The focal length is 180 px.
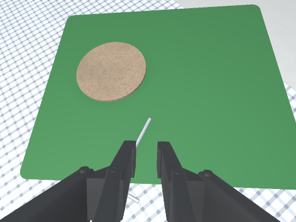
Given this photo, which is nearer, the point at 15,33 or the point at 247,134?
the point at 247,134

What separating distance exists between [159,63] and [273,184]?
0.19m

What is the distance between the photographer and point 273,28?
1.11 meters

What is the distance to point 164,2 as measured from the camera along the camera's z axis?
293mm

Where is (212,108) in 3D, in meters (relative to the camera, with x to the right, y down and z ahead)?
(0.076, -0.002, 0.207)

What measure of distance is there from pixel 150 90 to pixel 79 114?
0.10 metres

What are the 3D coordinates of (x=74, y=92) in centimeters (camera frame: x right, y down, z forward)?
(-9.8, -2.4, 23.5)

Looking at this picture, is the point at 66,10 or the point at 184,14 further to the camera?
the point at 66,10

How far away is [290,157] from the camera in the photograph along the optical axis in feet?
0.59

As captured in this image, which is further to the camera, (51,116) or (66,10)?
(66,10)

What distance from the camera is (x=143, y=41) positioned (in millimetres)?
260

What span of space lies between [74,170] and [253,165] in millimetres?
190

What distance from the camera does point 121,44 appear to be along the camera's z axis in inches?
10.09

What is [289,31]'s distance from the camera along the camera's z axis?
1081 millimetres

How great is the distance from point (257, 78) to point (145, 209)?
20.0 cm

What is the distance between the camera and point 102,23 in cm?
28.3

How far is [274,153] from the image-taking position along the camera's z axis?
0.18m
